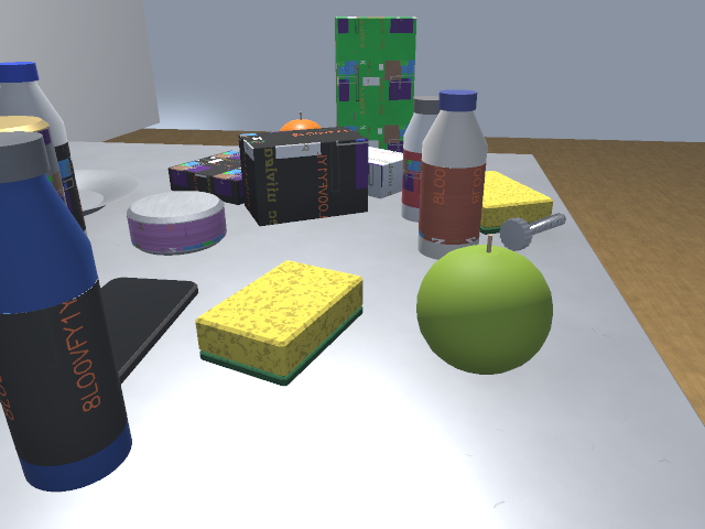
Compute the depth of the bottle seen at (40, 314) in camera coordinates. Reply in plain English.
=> From the look of it, the bottle seen at (40, 314) is 22.2 centimeters from the camera.
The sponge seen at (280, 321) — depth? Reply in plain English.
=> In camera coordinates, the sponge seen at (280, 321) has a depth of 33.4 centimeters.
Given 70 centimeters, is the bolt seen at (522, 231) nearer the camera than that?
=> Yes
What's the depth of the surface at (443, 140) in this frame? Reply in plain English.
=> The camera is separated from the surface at (443, 140) by 44.9 centimeters.
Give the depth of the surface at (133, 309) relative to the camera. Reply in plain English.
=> The surface at (133, 309) is at a depth of 39.3 centimeters.
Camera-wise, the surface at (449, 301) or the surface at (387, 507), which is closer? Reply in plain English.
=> Depth-wise, of the surface at (449, 301) and the surface at (387, 507), the nearer is the surface at (387, 507).
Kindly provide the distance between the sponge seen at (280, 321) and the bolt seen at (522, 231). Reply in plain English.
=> The bolt seen at (522, 231) lies at a distance from the sponge seen at (280, 321) of about 25.1 centimeters.
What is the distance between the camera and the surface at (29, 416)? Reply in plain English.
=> The range from the camera to the surface at (29, 416) is 23.8 centimeters.
